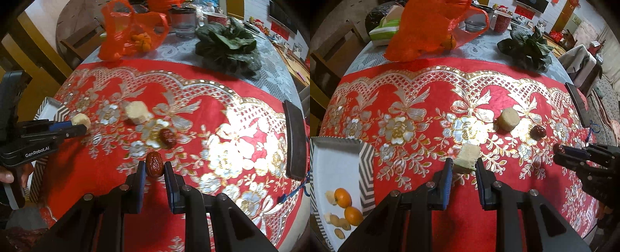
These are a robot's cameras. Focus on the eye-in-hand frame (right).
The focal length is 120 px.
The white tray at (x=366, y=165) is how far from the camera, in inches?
4.5 in
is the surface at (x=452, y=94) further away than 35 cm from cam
no
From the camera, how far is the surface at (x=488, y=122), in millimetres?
181 mm
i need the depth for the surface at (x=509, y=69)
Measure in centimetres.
23.8 cm
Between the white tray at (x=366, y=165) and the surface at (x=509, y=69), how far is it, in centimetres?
32.7 cm
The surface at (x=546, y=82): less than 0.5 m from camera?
yes
